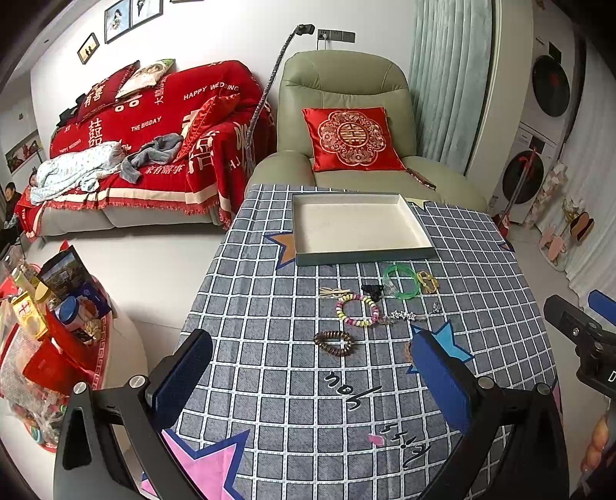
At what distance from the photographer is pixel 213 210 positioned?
44.01 inches

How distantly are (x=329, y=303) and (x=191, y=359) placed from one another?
1.071ft

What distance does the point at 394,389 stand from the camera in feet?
0.974

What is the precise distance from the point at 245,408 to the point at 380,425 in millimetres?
189

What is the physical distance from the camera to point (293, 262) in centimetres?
46.0

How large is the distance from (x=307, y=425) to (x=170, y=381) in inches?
10.48

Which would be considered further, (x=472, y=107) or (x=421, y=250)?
(x=472, y=107)

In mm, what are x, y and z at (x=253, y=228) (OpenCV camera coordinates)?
(-132, -79, 530)

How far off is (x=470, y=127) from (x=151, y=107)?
2009 mm

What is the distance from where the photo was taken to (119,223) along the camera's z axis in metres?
1.155

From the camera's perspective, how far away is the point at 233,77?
113.9 cm

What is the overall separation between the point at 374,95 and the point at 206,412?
57.18 inches

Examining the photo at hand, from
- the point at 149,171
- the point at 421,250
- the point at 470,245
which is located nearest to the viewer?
the point at 421,250

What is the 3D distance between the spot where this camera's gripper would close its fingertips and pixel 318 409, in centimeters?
22.3

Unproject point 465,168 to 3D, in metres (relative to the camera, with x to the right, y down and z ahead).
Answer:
(0.838, -0.511, 1.012)

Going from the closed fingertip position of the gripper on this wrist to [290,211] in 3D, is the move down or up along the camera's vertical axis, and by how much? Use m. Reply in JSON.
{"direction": "up", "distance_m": 0.162}

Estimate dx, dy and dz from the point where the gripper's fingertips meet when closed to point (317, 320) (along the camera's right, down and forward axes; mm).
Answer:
(10, 59, 246)

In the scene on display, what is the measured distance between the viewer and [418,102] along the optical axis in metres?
1.160

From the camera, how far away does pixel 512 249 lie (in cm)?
139.5

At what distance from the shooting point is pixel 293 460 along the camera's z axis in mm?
228

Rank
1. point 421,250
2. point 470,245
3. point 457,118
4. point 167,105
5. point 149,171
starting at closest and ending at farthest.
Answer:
point 421,250
point 470,245
point 457,118
point 149,171
point 167,105

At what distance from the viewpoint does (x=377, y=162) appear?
95.3 centimetres

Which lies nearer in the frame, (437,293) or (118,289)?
(437,293)

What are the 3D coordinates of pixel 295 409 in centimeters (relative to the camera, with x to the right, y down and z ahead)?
(-2.1, 19.9, 28.0)

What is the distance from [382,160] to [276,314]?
0.873 meters

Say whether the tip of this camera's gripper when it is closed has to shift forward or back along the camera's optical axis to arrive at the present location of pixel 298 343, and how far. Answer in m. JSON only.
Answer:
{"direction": "forward", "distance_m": 0.218}

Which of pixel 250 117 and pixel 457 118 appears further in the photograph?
pixel 250 117
